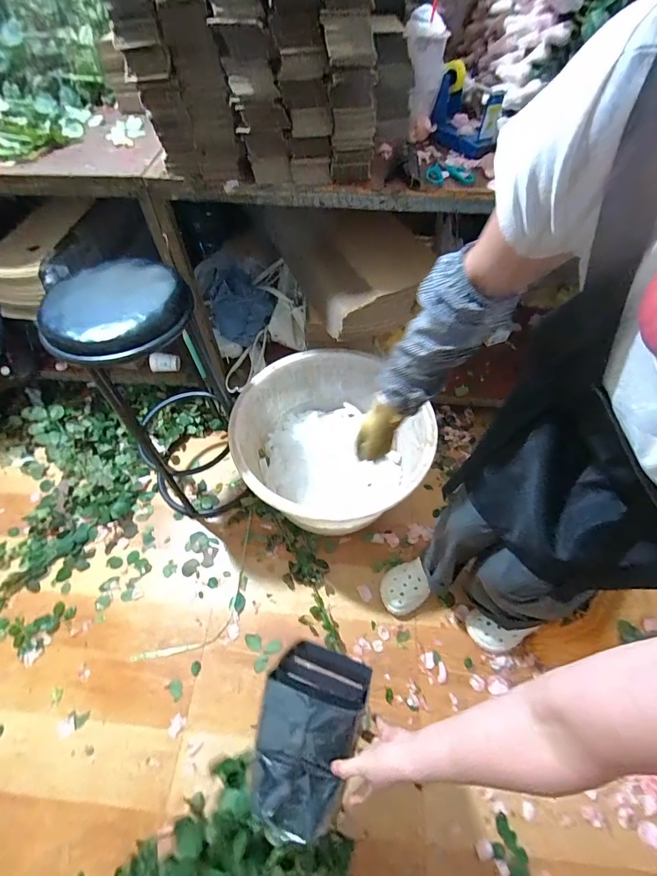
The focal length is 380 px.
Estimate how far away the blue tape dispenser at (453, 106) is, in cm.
87.8
